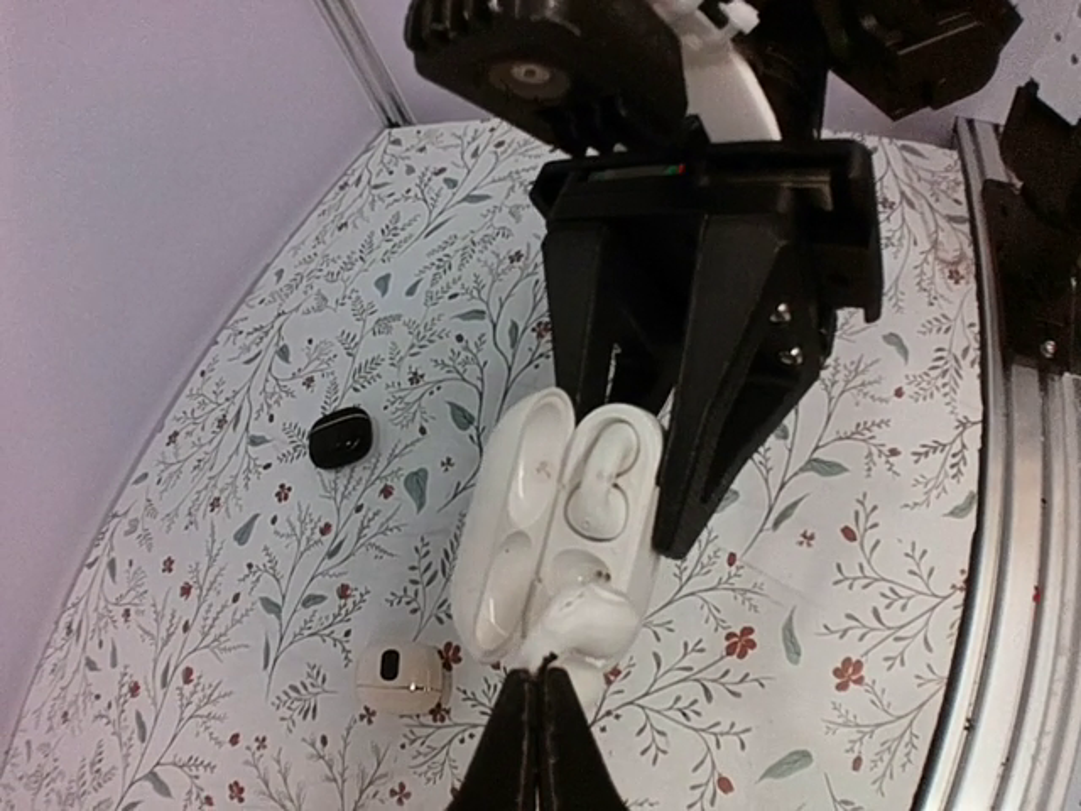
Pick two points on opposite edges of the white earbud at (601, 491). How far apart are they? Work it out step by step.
Physical span ~ 2.7 cm
Endpoints: (590, 537), (619, 421)
Span in pixels = sqrt((619 - 590)**2 + (537 - 421)**2) = 120 px
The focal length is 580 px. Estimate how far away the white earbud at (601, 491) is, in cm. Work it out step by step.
Distance from the camera = focal length * physical span / span in pixels = 580 * 2.7 / 120 = 13.1 cm
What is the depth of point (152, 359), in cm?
53.8
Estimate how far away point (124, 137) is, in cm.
44.7
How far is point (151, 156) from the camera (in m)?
0.48
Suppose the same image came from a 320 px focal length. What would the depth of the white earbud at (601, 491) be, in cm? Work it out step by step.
Distance from the camera = focal length * physical span / span in pixels = 320 * 2.7 / 120 = 7.2 cm
